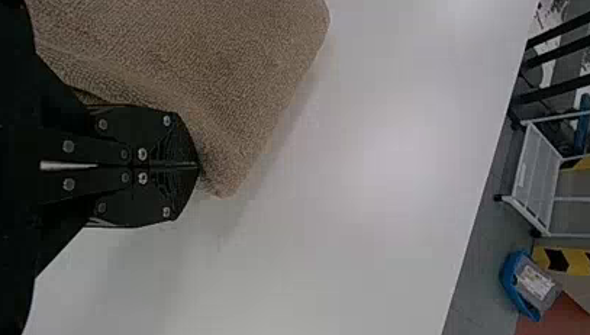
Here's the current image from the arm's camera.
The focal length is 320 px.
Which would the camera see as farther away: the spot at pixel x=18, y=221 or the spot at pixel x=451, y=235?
the spot at pixel x=451, y=235

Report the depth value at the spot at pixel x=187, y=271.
about 22.2 centimeters

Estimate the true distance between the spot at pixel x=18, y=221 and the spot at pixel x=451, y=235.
about 36.4 centimeters

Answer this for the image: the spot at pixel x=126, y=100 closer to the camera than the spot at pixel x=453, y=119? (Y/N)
Y

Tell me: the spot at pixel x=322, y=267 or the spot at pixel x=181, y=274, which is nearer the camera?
the spot at pixel x=181, y=274

